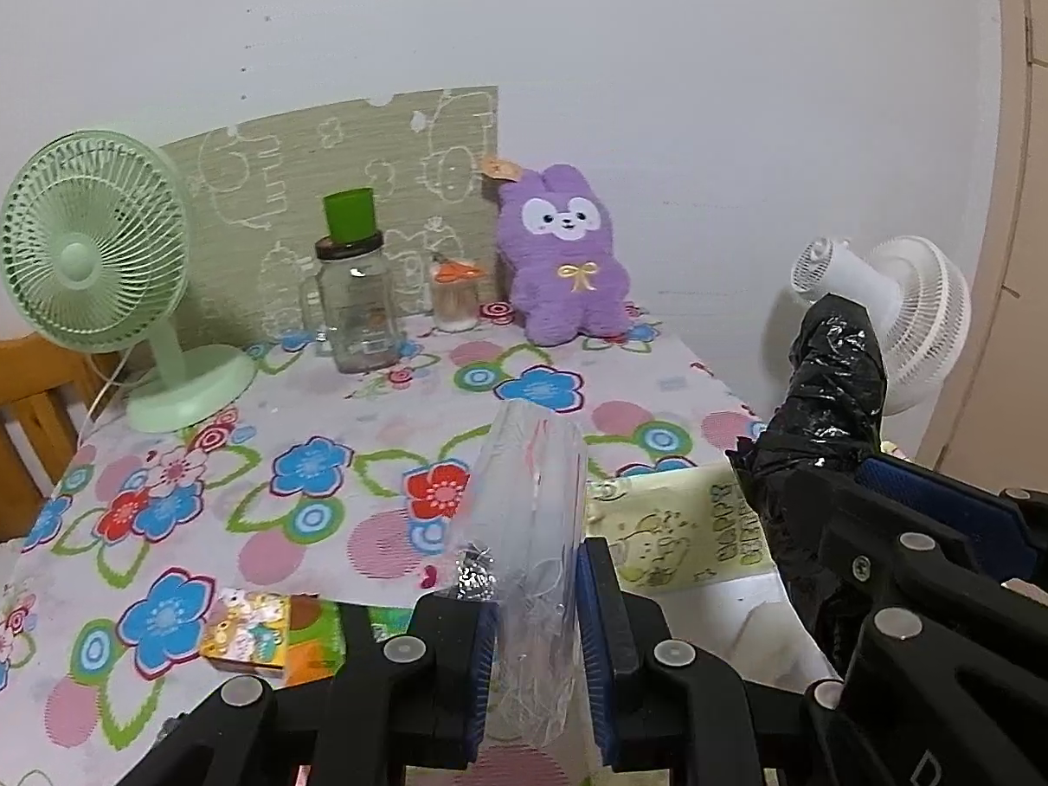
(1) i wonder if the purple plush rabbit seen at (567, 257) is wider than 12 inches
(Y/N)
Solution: N
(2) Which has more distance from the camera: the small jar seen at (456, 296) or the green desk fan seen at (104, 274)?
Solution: the small jar
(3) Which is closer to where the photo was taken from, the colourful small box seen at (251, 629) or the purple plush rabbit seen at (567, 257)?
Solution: the colourful small box
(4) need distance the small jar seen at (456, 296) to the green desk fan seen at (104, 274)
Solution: 377 millimeters
